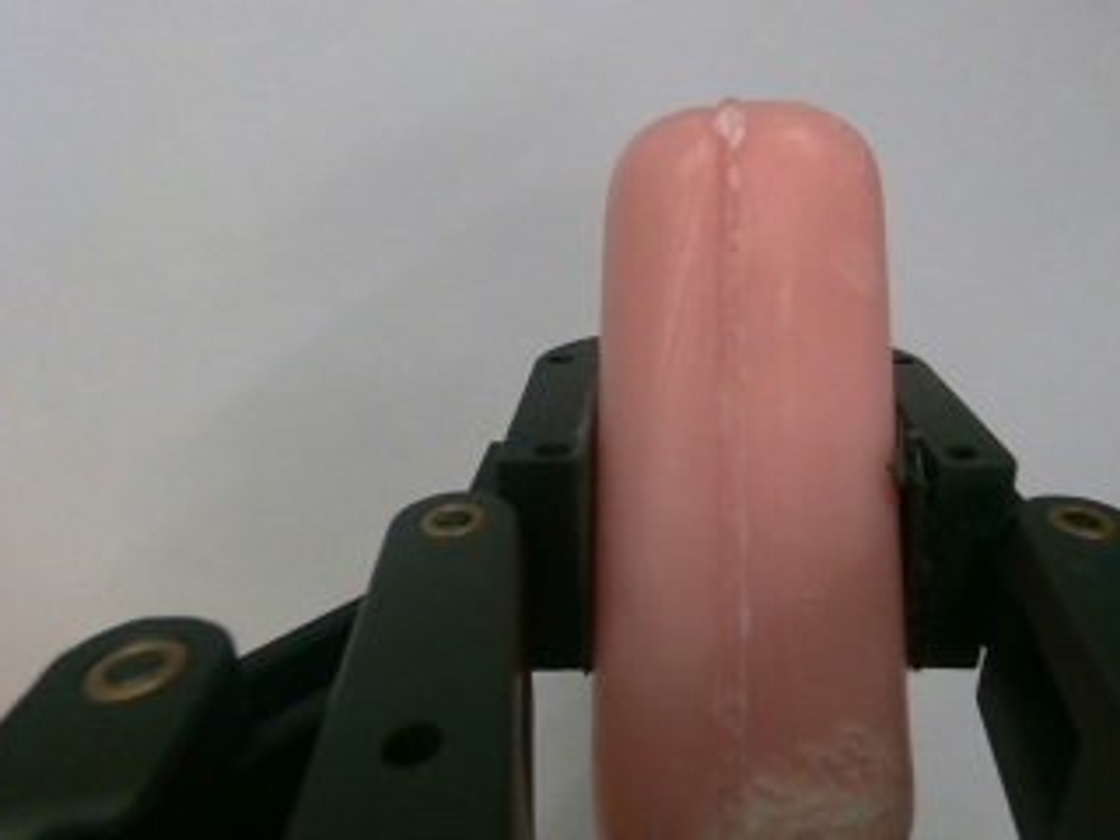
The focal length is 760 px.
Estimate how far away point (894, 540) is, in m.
0.083
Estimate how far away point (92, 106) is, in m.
0.207
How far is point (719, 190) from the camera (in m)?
0.084
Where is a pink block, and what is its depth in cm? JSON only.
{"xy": [750, 673], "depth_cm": 7.4}
